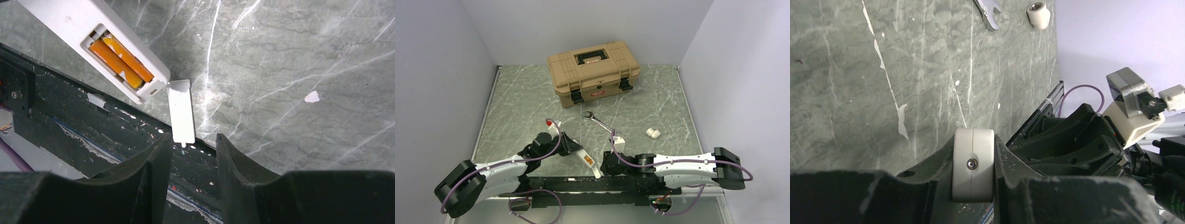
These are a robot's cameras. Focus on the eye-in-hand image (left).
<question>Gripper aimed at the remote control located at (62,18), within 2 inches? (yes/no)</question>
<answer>no</answer>
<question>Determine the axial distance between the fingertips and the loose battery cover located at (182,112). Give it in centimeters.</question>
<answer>roughly 4.4 centimeters</answer>
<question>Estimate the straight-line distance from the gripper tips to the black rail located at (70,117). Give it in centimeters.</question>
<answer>roughly 20.7 centimeters</answer>
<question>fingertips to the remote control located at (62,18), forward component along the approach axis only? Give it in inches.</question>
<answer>roughly 1.8 inches</answer>
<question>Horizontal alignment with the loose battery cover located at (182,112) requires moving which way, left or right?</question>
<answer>left</answer>
